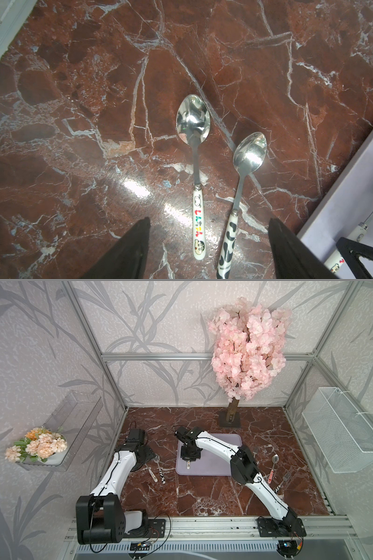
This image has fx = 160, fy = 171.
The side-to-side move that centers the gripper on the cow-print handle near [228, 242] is 2.5 centimeters to the right.
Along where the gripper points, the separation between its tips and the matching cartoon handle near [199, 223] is 5.8 centimeters.
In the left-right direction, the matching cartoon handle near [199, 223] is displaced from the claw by 1.1 centimeters to the left.
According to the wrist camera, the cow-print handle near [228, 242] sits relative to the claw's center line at 10.2 centimeters down.
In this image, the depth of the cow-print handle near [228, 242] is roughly 18.8 centimeters.
